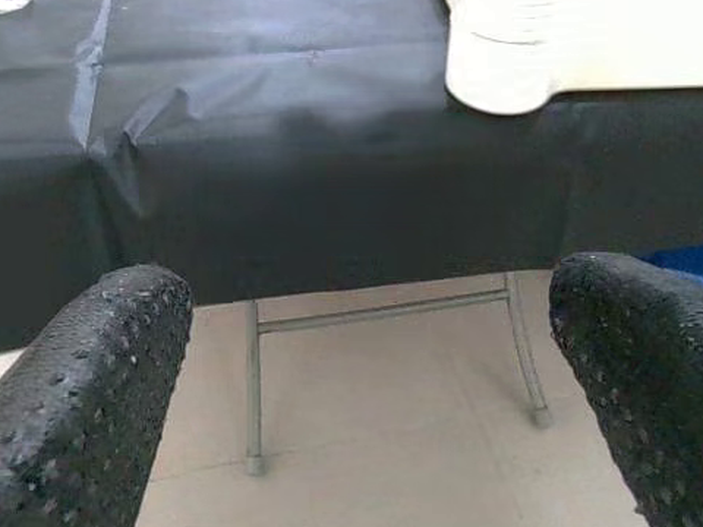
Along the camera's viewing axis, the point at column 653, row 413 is 75 mm out.
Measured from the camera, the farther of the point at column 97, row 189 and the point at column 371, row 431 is the point at column 371, row 431.
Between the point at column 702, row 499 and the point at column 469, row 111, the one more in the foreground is the point at column 702, row 499.
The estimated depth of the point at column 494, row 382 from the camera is 955 mm.
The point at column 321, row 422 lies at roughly 908 mm from the camera.
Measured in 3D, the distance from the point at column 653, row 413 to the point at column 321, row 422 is 866 mm.
